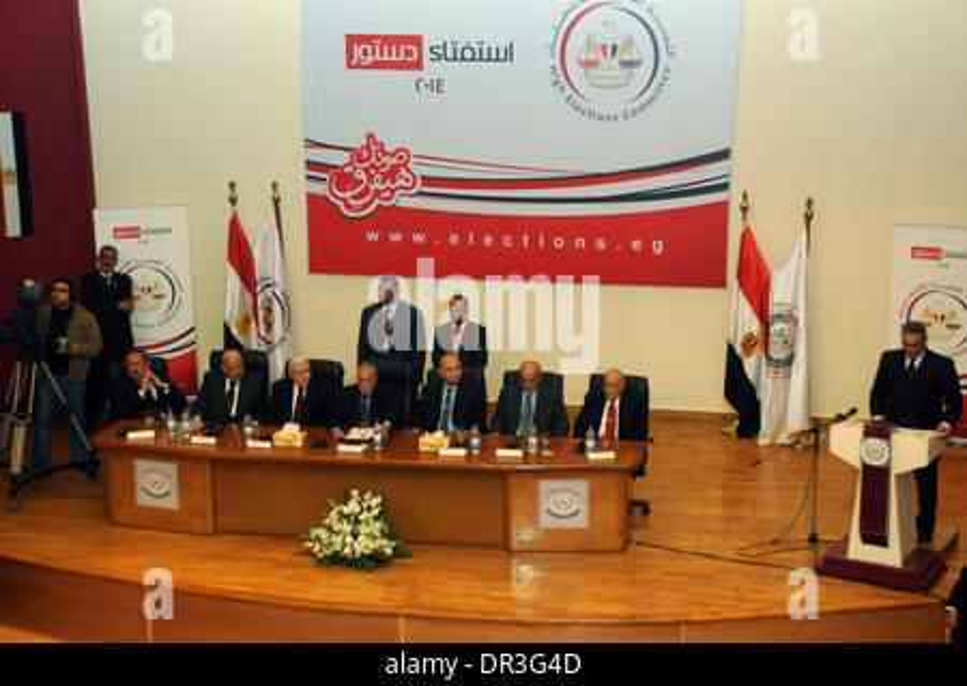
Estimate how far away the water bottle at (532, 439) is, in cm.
697.3
